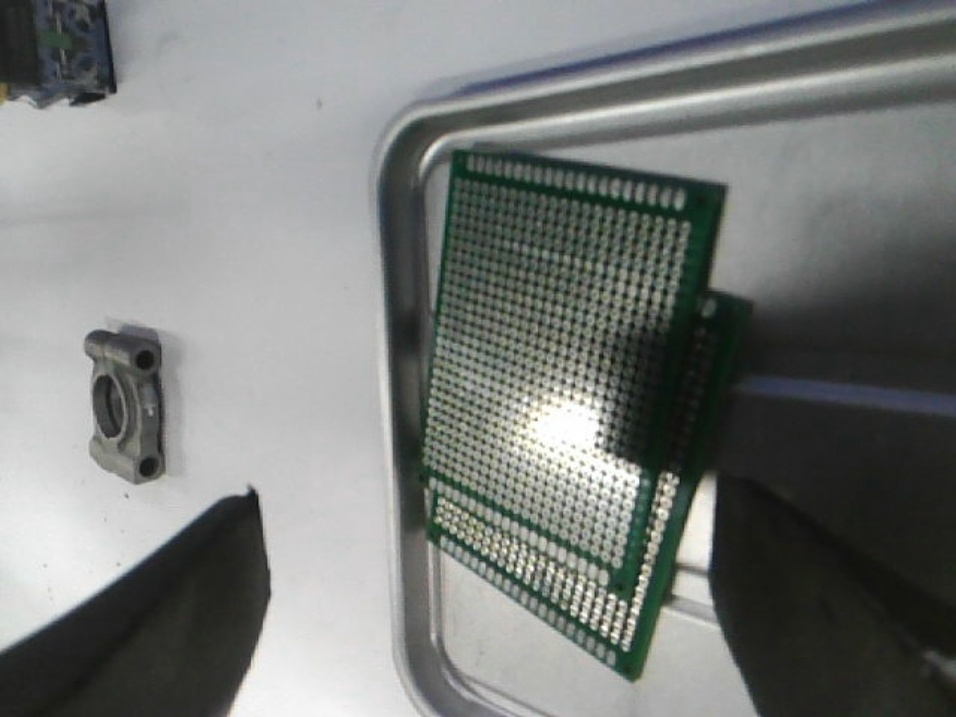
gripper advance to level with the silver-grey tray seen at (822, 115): 2.2 centimeters
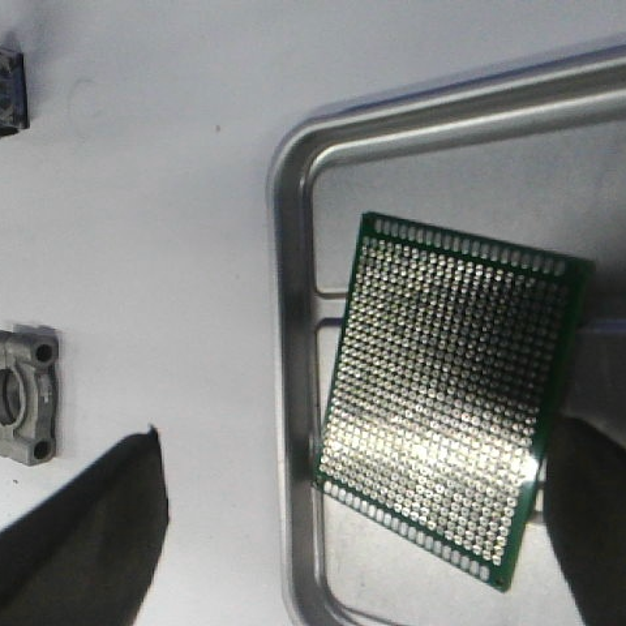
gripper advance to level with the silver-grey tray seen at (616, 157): 3.8 centimeters
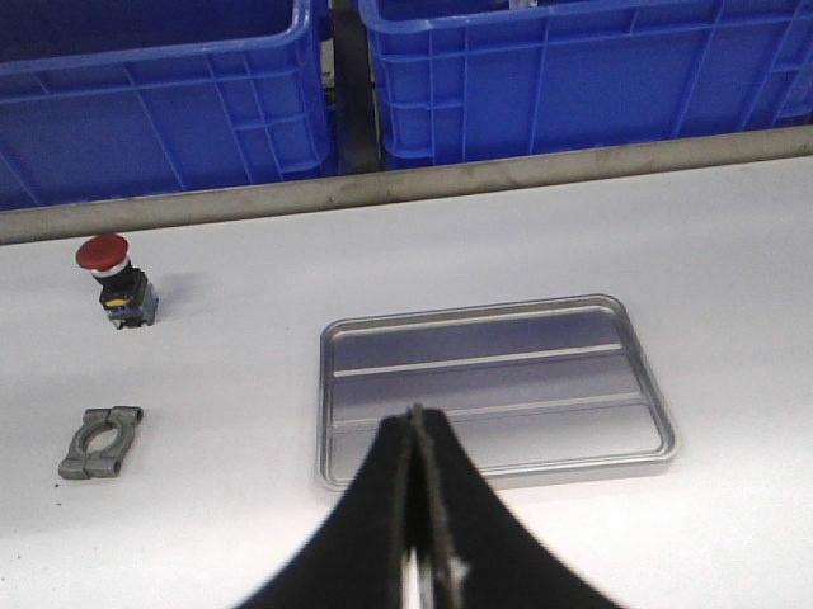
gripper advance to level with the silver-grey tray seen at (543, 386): 29.2 centimeters
